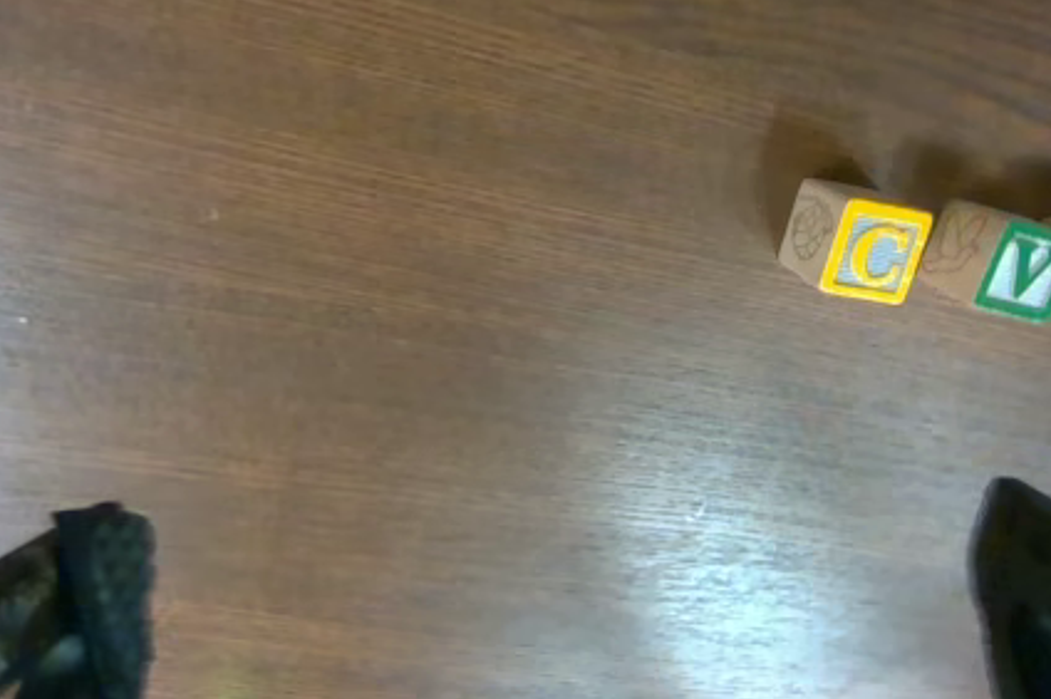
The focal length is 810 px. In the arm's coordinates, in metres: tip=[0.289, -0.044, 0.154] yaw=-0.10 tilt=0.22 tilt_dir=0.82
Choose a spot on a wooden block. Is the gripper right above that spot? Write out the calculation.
Wooden block: at (1000, 259)
Going straight down, the gripper lands at: (462, 221)
Error right in the picture ≈ 0.166 m
Error up in the picture ≈ -0.008 m
Picture right, in the arm's axes = (cos(yaw), sin(yaw)) = (cos(-0.10), sin(-0.10)) = (0.995, -0.100)
Picture up, in the arm's axes = (-sin(yaw), cos(yaw)) = (0.100, 0.995)
Move = error right × picture right + error up × picture up = 0.166 × (0.995, -0.100) + (-0.008) × (0.100, 0.995) = (0.164, -0.025) m
Goal = tip + move = (0.289, -0.044) + (0.164, -0.025) = (0.453, -0.069) m
Distance to move = √(0.164² + (-0.025)²) = 0.166 m
Lined up (within 0.02 m)? 0.166 ≥ 0.02, so no
